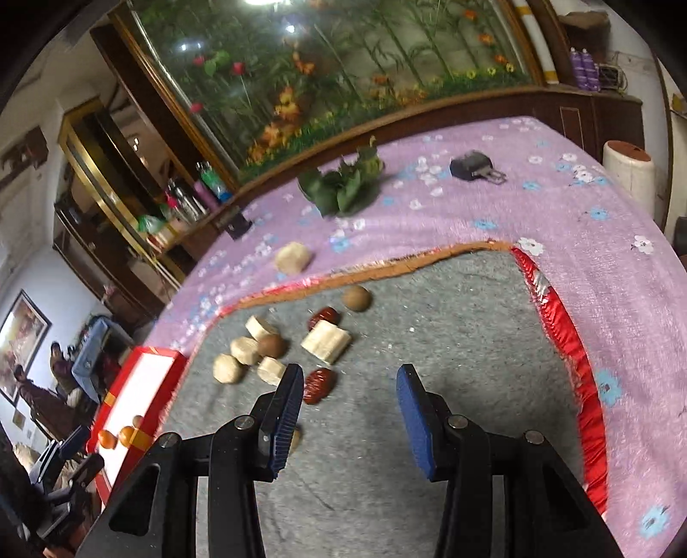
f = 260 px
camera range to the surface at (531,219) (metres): 0.205
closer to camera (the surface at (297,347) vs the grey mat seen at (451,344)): grey mat seen at (451,344)
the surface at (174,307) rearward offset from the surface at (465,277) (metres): 0.326
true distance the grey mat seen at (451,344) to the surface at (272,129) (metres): 1.460
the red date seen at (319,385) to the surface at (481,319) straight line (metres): 0.124
